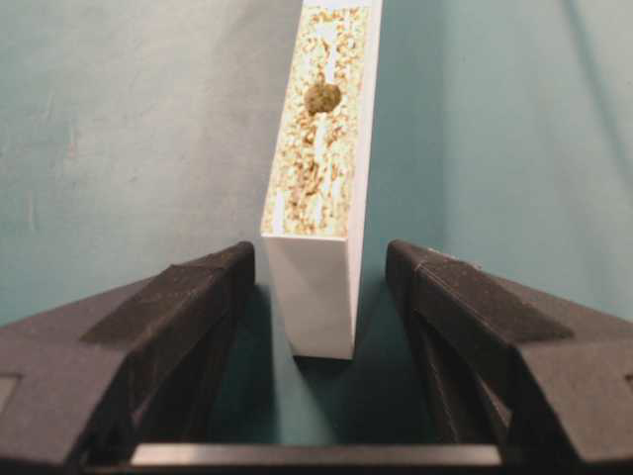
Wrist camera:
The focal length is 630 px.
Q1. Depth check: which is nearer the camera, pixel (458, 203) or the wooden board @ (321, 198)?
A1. The wooden board @ (321, 198).

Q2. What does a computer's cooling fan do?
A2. It moves air through the computer to carry heat away from parts such as the processor.

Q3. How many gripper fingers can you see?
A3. I can see two gripper fingers.

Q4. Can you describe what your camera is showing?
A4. A pale, narrow bar with a speckled, wood-chip-like face and a round hole lies on a dull green surface between my two dark gripper fingers.

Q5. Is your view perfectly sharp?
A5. No, the picture is a bit soft and grainy.

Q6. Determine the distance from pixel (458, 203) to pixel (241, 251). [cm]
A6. Roughly 5.4 cm.

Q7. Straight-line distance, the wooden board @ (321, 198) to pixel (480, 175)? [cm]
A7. Roughly 6.2 cm.

